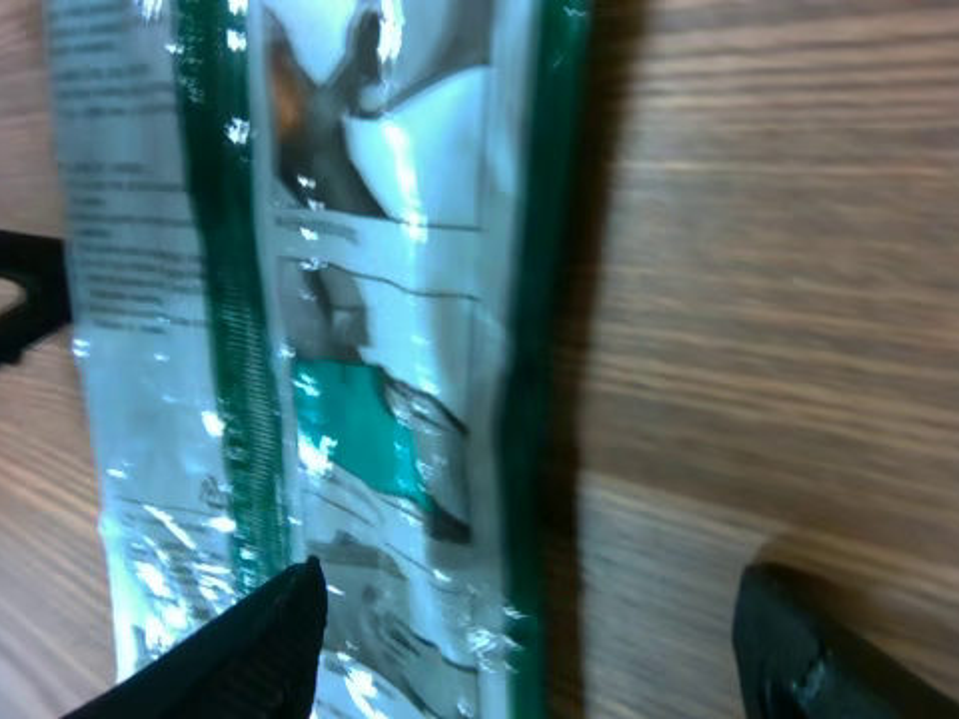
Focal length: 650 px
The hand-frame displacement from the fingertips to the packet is 0.035 meters to the left, 0.059 meters up and 0.036 meters forward.
